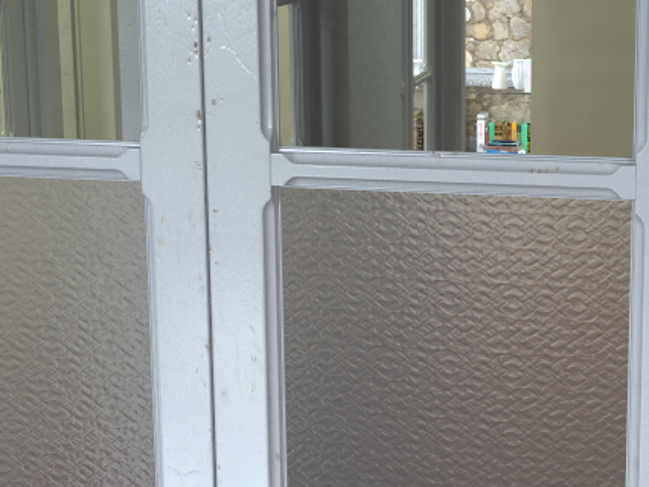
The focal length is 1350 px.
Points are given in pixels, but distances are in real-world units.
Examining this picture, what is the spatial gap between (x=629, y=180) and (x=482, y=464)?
339 mm

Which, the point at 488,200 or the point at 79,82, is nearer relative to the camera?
the point at 488,200

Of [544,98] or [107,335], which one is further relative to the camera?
[107,335]

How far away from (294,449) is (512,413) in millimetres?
238

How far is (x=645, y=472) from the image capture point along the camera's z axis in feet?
4.38

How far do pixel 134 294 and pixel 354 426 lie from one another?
10.6 inches

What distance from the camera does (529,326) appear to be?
1346mm

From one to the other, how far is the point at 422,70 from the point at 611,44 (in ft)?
0.61

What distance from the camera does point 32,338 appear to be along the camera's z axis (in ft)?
4.93

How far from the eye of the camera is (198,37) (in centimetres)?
135

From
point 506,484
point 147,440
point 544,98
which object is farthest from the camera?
point 147,440

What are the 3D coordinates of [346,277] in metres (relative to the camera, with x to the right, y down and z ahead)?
(0.02, 0.03, 1.39)

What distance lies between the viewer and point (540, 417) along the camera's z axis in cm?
137

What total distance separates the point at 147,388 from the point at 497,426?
0.38m

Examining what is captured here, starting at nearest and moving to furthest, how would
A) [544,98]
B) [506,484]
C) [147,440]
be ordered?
[544,98] → [506,484] → [147,440]

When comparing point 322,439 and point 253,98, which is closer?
point 253,98

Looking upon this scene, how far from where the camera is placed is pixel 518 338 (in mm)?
1353

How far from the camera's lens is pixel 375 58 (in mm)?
1324

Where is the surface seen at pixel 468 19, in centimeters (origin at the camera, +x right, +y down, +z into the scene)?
(14, -22, 129)

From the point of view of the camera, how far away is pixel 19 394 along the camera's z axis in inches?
60.0

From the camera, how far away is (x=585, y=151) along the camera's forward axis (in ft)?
4.22

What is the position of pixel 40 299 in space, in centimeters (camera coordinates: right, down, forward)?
(-30, 6, 149)

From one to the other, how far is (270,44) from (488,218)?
0.28m
